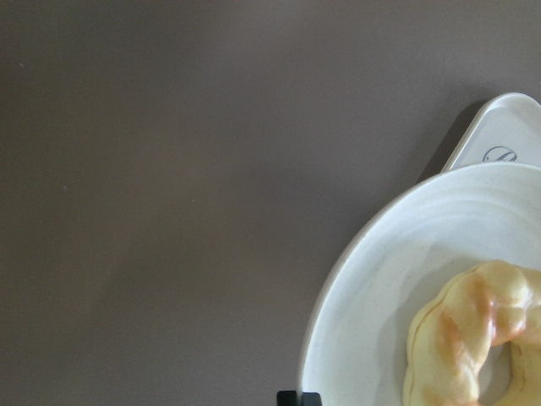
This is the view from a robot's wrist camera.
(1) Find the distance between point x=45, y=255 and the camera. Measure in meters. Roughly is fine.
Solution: Estimated at 0.25 m.
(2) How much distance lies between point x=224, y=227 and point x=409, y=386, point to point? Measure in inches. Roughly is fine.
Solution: My estimate is 6 in.
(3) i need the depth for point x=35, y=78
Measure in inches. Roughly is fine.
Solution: That's 9 in.
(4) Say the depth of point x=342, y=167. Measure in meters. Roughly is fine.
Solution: About 0.29 m from the camera.
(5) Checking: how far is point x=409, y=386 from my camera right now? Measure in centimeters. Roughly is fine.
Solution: About 18 cm from the camera.
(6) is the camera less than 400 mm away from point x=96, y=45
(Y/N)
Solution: Y
